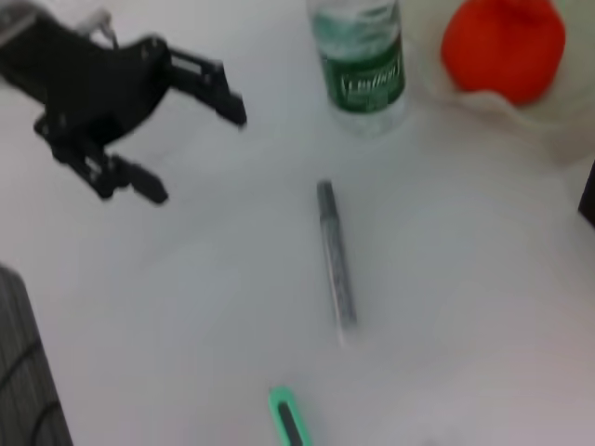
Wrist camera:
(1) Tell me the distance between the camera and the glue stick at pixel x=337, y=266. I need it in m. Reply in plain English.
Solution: Looks like 0.367 metres.
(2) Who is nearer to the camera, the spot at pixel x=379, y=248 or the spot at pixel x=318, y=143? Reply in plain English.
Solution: The spot at pixel x=379, y=248.
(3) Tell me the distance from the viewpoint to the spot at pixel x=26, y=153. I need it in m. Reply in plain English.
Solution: It's roughly 0.508 metres from the lens.
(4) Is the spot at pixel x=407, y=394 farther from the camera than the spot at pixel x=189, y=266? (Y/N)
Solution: N
